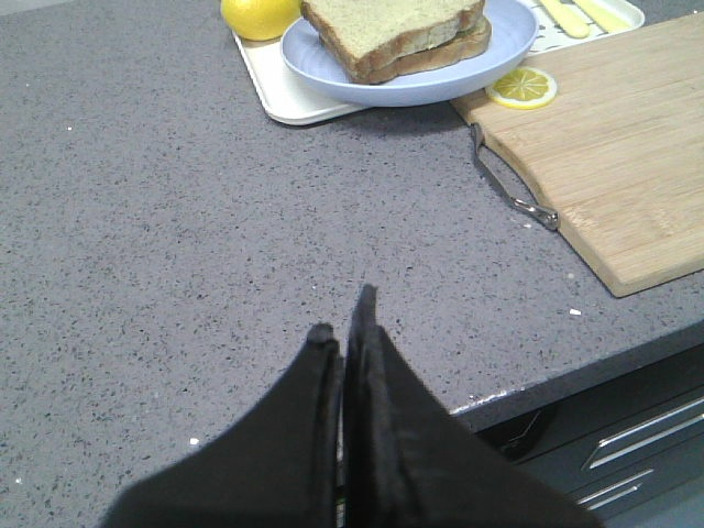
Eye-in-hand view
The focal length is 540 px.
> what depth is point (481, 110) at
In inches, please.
16.9 in
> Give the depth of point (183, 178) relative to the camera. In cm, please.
42.5 cm
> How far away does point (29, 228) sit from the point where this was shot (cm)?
40.0 cm
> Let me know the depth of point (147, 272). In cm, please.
36.4 cm
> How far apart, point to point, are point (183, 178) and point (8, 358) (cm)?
17.1 cm
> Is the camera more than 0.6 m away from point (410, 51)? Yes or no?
no
